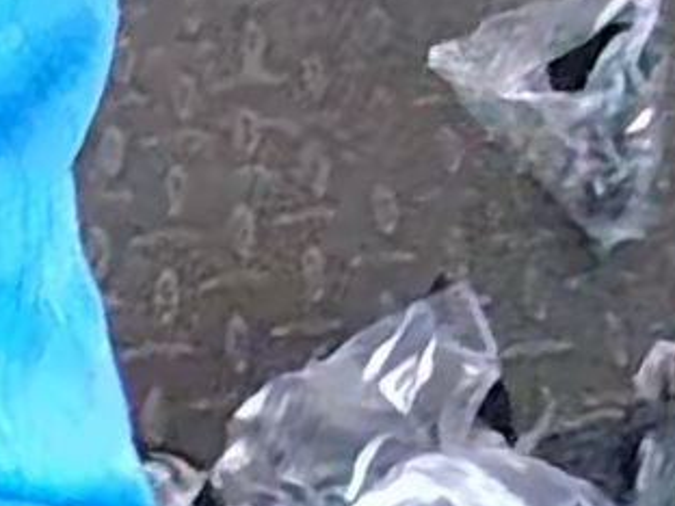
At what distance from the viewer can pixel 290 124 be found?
0.732 meters

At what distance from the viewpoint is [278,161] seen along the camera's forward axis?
715 millimetres

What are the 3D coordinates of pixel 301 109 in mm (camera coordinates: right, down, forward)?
(-17, -67, 737)

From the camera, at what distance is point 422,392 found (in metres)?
0.517

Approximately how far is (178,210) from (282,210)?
47 millimetres

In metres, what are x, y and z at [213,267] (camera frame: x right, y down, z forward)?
(-0.053, 0.006, 0.681)

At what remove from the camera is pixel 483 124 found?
67.7 cm

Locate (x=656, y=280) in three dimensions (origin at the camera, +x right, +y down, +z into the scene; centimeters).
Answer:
(13.4, 1.1, 65.4)

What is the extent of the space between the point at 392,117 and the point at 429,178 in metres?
0.037

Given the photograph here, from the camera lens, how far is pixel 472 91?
2.208 ft

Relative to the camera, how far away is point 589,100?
608 millimetres

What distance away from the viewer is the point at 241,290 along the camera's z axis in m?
0.671

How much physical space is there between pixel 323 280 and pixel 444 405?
0.175 m

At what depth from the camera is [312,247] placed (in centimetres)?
67.8

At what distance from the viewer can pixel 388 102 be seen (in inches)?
28.61
